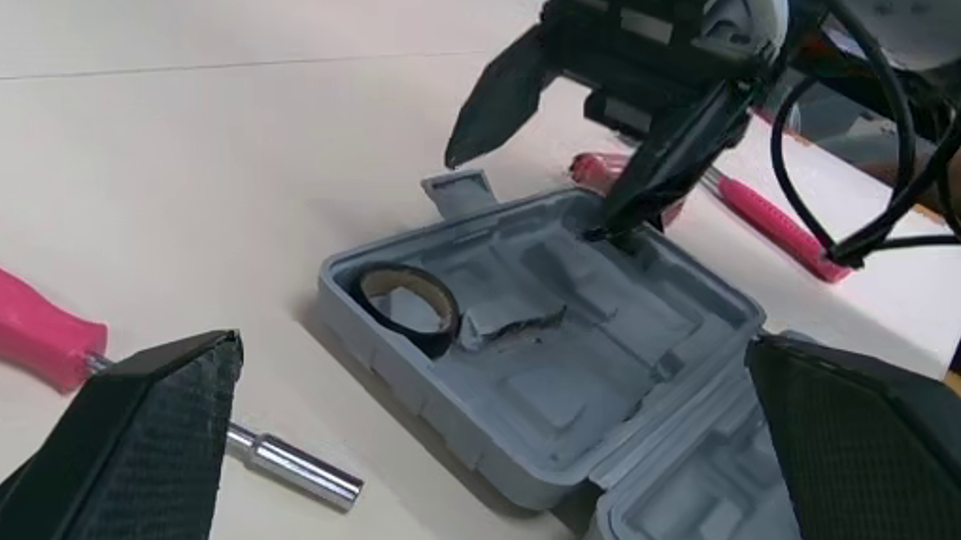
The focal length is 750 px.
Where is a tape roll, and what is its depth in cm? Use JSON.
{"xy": [376, 280], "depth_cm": 27.3}
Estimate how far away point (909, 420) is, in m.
0.070
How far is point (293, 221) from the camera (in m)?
0.309
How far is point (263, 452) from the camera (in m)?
0.208
